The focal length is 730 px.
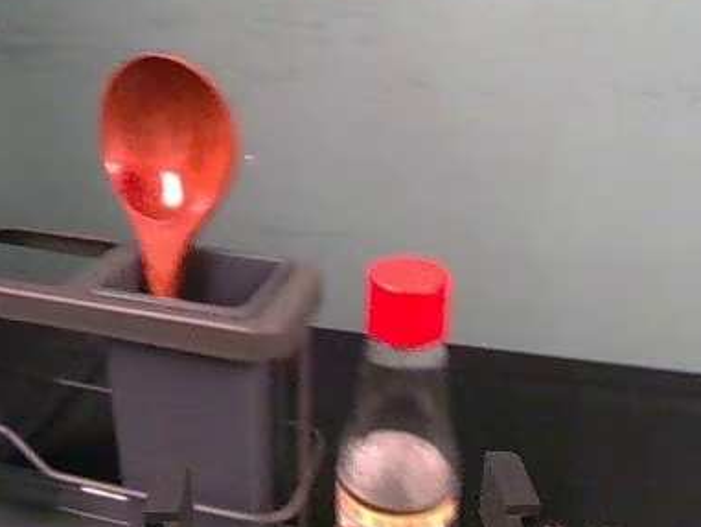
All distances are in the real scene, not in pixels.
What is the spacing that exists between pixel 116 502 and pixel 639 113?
0.616 meters

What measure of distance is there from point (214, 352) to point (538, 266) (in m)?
0.641

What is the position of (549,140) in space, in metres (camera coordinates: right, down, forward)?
(0.206, -0.129, 0.768)

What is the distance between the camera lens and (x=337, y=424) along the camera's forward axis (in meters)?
0.461

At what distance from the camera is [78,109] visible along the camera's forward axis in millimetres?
840

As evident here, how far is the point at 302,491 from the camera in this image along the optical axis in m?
0.287

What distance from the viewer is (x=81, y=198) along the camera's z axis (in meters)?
0.889

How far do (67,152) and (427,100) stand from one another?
1.460 ft

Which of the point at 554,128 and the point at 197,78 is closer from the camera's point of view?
the point at 197,78

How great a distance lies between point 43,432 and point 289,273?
0.822 feet

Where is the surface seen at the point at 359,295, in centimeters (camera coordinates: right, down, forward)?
(1.0, 3.8, 88.2)

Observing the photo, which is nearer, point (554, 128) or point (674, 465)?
point (674, 465)

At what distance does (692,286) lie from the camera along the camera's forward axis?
2.659 ft

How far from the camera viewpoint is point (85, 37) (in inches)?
31.51

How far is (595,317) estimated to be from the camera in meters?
0.844

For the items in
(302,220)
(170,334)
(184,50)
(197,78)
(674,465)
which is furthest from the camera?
(302,220)

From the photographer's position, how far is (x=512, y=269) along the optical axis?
837 millimetres

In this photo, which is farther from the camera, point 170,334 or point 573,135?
point 573,135

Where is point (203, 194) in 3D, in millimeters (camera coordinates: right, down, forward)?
(-57, -27, 278)

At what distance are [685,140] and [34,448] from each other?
0.656 meters

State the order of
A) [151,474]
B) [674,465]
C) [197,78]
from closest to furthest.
1. [197,78]
2. [151,474]
3. [674,465]

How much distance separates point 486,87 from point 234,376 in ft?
1.895

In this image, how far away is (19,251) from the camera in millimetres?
293
